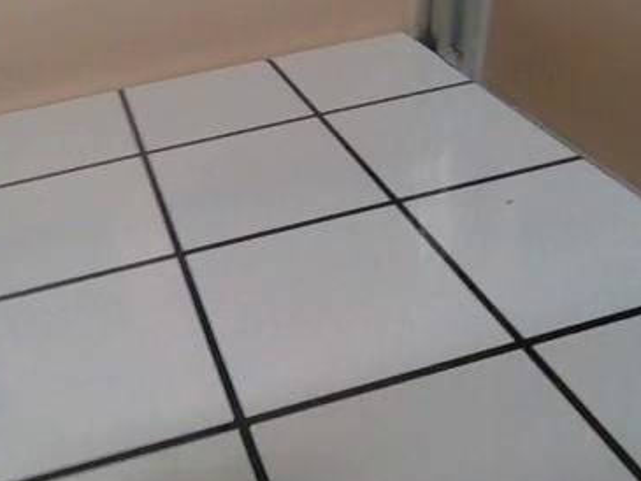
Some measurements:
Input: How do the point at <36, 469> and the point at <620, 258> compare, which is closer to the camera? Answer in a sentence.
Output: Weighing the point at <36, 469> against the point at <620, 258> for camera distance, the nearer is the point at <36, 469>.
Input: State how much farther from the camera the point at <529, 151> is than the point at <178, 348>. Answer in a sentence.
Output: The depth of the point at <529, 151> exceeds that of the point at <178, 348> by 11.0 cm.
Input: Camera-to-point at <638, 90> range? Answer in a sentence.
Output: Judging by eye, the point at <638, 90> is 38.1 cm from the camera.
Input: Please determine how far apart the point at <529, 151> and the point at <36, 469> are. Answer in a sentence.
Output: Measured point to point, the point at <529, 151> and the point at <36, 469> are 26.9 cm apart.
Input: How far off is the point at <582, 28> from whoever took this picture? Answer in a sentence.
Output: Along the camera's viewing axis, the point at <582, 28> is 41.8 cm out.
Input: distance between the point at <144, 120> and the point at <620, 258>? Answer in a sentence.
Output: A straight line from the point at <144, 120> to the point at <620, 258> would be 26.5 cm long.
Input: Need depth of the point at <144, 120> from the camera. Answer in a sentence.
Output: The depth of the point at <144, 120> is 41.0 cm.
